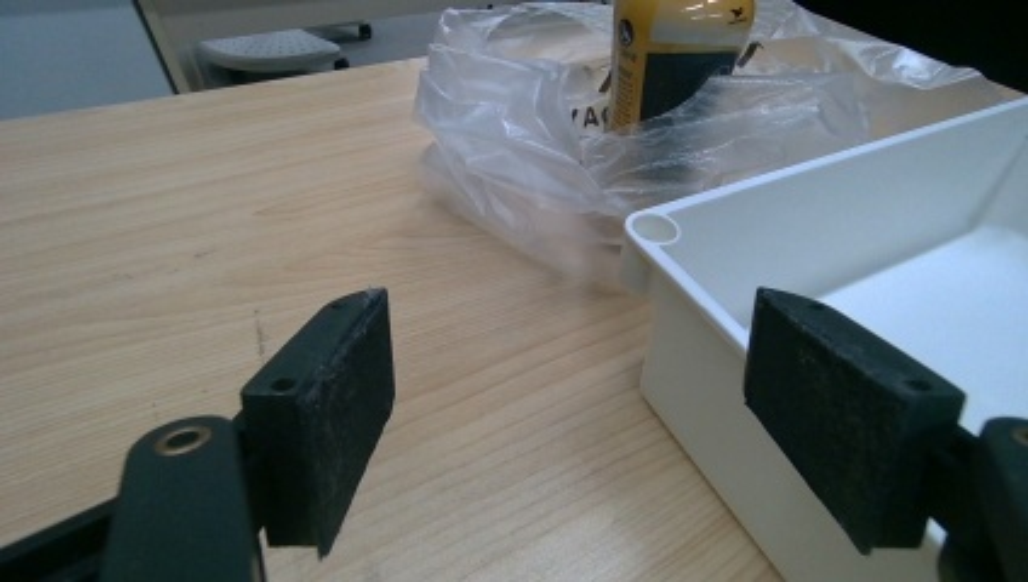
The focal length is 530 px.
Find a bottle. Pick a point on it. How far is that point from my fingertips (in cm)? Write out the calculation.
Where the fingertips would meet: pixel (559, 326), depth ≈ 11.4 cm
Bottle: pixel (680, 37), depth ≈ 21.0 cm
Forward = object depth - fingertip depth = 21.0 - 11.4 = 9.6 cm
Right of the fingertips ≈ 5.7 cm
Down from the fingertips ≈ -11.0 cm
Straight-line distance = sqrt(forward^2 + right^2 + down^2) = sqrt(9.6^2 + 5.7^2 + (-11.0)^2) = 15.7 cm
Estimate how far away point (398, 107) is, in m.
0.405
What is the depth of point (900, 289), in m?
0.281
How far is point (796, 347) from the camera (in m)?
0.085
